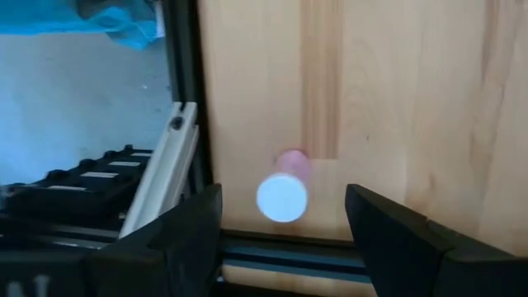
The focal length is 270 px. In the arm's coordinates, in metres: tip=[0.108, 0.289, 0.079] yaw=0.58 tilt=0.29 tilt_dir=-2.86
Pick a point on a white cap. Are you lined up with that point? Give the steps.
White cap: pixel (281, 192)
Spot straight below the gripper: (312, 140)
Gap right in the image ≈ -0.008 m
Gap up in the image ≈ -0.012 m
Image right, in the arm's axes = (cos(yaw), sin(yaw)) = (cos(0.58), sin(0.58)) = (0.836, 0.548)
Image up, in the arm's axes = (-sin(yaw), cos(yaw)) = (-0.548, 0.836)
Move = gap right × image right + gap up × image up = -0.008 × (0.836, 0.548) + (-0.012) × (-0.548, 0.836) = (0.000, -0.014) m
New position = tip + move = (0.108, 0.289) + (0.000, -0.014) = (0.108, 0.275) m
Length of the move = √(0.000² + (-0.014)²) = 0.014 m
Lined up (within 0.02 m)? 0.014 < 0.02, so yes
